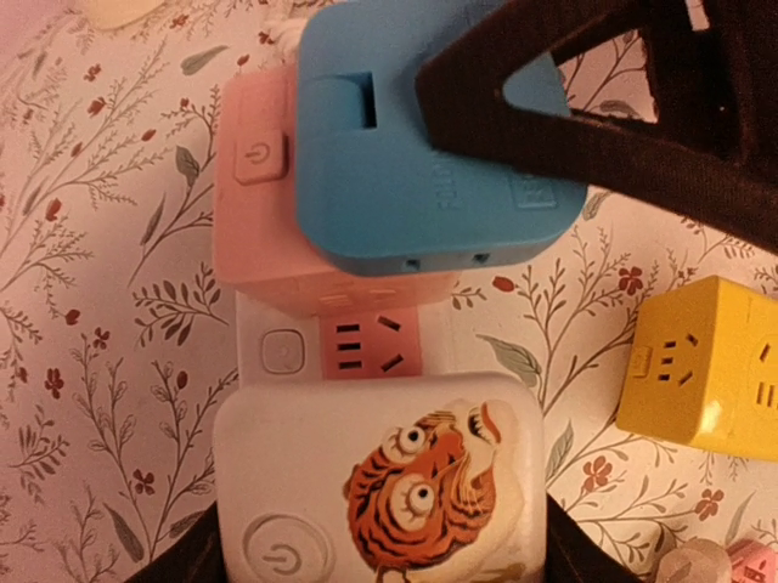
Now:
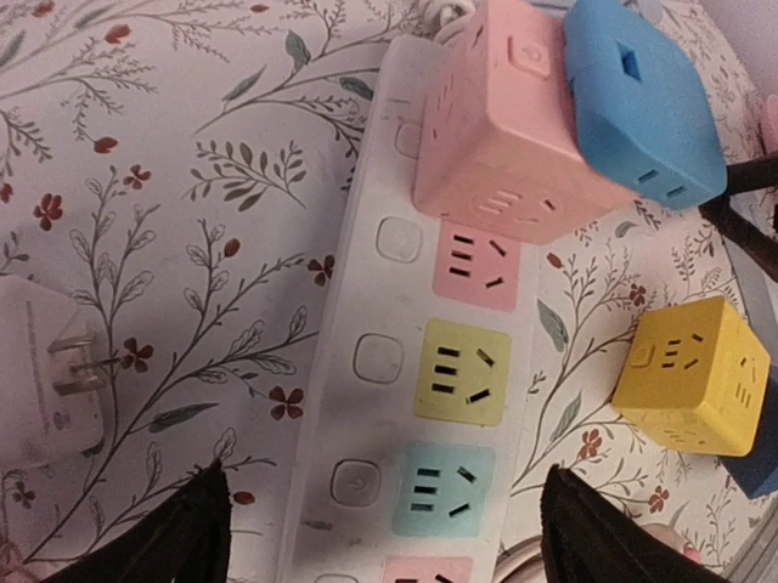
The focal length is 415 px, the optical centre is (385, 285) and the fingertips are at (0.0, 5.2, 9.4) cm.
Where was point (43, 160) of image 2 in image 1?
[37, 342]
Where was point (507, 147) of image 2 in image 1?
[259, 287]
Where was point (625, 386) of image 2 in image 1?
[627, 403]
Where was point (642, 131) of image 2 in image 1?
[356, 228]
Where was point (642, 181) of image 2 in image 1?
[416, 266]
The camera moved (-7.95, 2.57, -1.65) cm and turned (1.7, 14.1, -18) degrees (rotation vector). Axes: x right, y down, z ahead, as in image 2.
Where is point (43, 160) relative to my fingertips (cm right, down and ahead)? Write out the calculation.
Match in image 1: (37, 342)
Lens distortion: too large to triangulate
Depth ≈ 14.2 cm
Right of the camera ≈ -16.0 cm
Down from the camera ≈ -5.8 cm
From the fingertips = (right, down, depth) − fingertips = (-16.0, -5.8, 14.2) − (0.0, 5.2, 9.4) = (-16.0, -11.0, 4.8) cm
Is that point where the fingertips would close? no
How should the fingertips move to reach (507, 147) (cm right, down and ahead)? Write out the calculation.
Match in image 1: (259, 287)
Lens distortion: small
Corrected for the turn = (259, 287) rotated by (-1.7, -14.1, 18) degrees = (142, 239)
Parallax in x = 142 − 507 = -365 px
Pixels from centre = 142 − 385 = -243 px
Depth = (focal length × move right − pixels from centre × move ahead) / parallax = (415 × (-7.95) − (-243) × (-1.65)) / (-365) = (-3299.25 − 400.95) / (-365) = -3700.2 / (-365) = 10.1 cm
Right of the camera ≈ 3.2 cm
Down from the camera ≈ -3.6 cm
From the fingertips = (right, down, depth) − fingertips = (3.2, -3.6, 10.1) − (0.0, 5.2, 9.4) = (3.2, -8.8, 0.7) cm
Is that point where the fingertips would close? no
